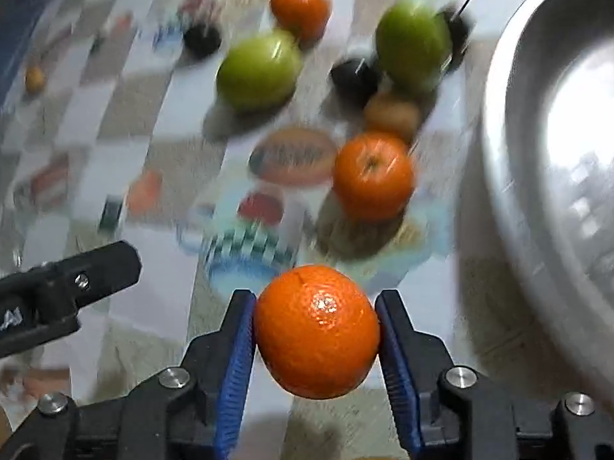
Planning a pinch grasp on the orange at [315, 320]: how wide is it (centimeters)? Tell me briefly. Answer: The physical width of the orange at [315, 320] comes out to 3.3cm.
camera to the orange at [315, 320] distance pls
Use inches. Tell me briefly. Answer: In camera coordinates, the orange at [315, 320] has a depth of 4.0in.
